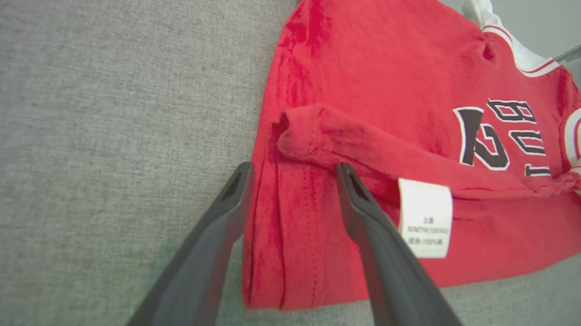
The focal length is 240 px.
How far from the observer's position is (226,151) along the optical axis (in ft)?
0.341

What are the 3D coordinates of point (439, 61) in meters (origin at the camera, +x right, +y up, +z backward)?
(0.114, 0.078, -0.175)

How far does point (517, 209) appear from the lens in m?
0.152

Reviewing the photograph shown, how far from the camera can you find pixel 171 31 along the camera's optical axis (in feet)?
0.363

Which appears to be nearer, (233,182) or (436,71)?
(233,182)

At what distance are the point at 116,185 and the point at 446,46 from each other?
0.238m

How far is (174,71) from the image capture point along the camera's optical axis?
10.5 centimetres

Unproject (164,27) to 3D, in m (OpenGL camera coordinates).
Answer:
(-0.062, 0.066, -0.110)

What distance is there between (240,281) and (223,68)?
0.098 m

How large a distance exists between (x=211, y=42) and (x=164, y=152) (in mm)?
64

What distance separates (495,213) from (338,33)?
0.484ft

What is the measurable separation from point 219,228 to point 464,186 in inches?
4.48

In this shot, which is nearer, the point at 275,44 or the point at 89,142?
the point at 89,142

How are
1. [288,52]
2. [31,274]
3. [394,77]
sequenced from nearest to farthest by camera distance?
[31,274]
[288,52]
[394,77]

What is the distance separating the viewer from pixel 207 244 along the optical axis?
0.067m

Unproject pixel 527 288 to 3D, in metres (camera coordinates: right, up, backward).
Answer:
(0.171, -0.091, -0.161)

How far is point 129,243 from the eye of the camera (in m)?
0.082

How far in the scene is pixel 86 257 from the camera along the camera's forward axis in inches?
3.02

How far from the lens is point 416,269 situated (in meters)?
0.062

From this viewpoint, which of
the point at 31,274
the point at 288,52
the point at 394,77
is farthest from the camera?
the point at 394,77

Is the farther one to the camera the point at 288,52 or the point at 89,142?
the point at 288,52

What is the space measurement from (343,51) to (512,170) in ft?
0.557

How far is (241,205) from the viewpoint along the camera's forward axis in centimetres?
8.2
